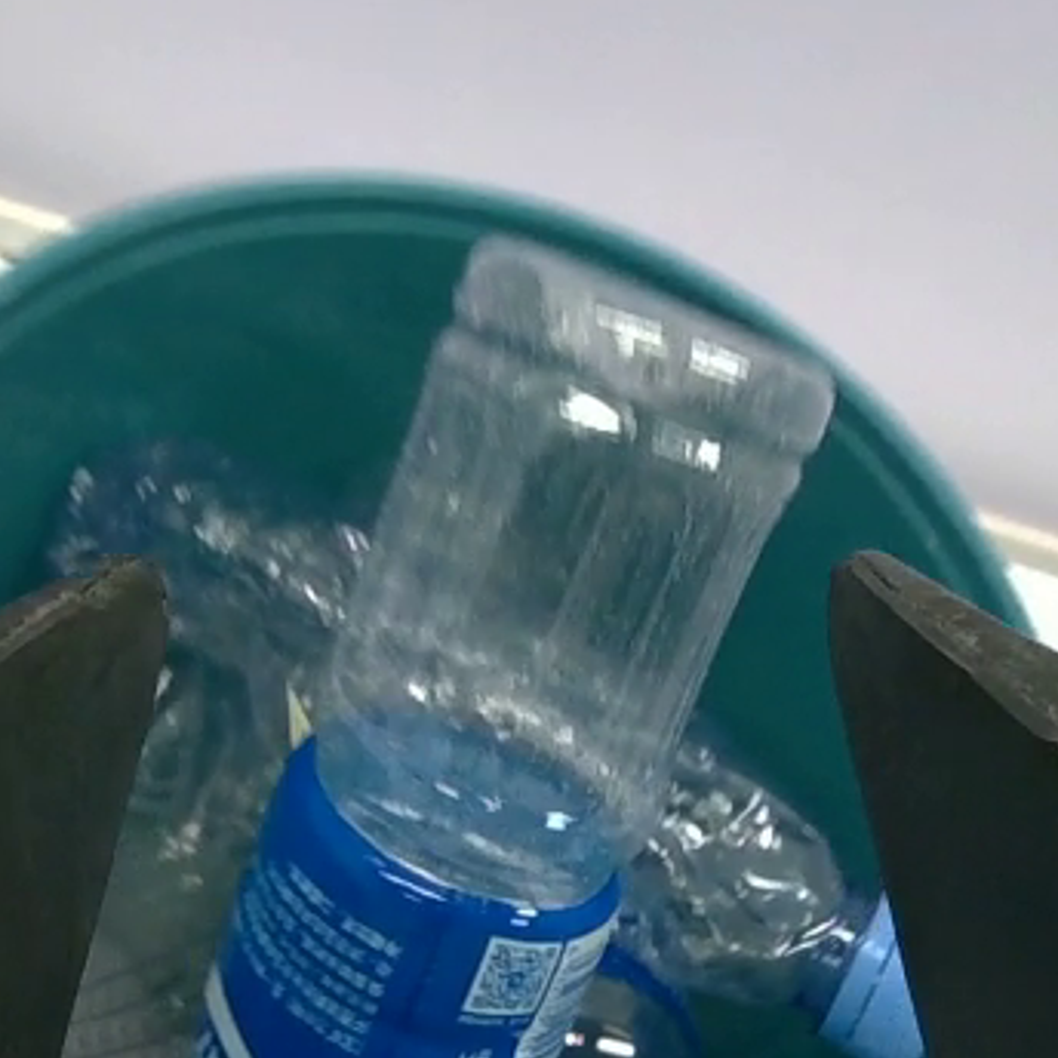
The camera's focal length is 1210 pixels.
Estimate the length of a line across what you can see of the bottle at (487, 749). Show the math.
Actual span: about 6.1 cm
Edge pixels: (323, 683), (657, 817)
Span in pixels = sqrt((657 - 323)^2 + (817 - 683)^2) = 360 px
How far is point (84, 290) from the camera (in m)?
0.239
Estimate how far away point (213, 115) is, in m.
0.546
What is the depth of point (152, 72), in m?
0.532
